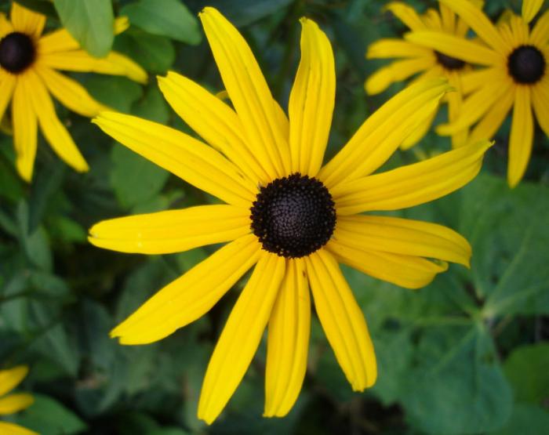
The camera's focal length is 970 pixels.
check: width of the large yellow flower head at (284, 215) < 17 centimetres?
yes
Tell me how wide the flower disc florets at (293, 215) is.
approximately 1.6 centimetres
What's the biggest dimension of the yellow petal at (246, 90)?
approximately 3.4 centimetres
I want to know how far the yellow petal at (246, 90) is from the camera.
approximately 17.7 centimetres
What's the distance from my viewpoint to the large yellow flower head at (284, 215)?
approximately 17.9 centimetres
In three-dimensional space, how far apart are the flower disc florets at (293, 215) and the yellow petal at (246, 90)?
approximately 2.4 centimetres
